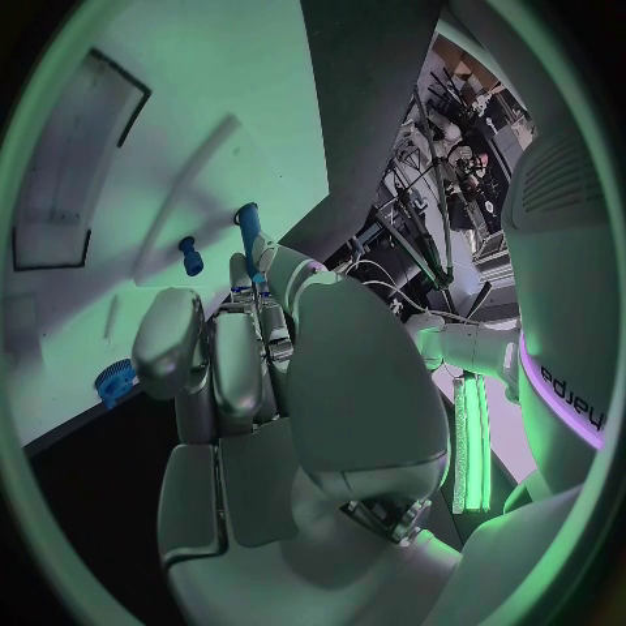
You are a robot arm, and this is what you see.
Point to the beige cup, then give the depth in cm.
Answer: can't see any beige cup
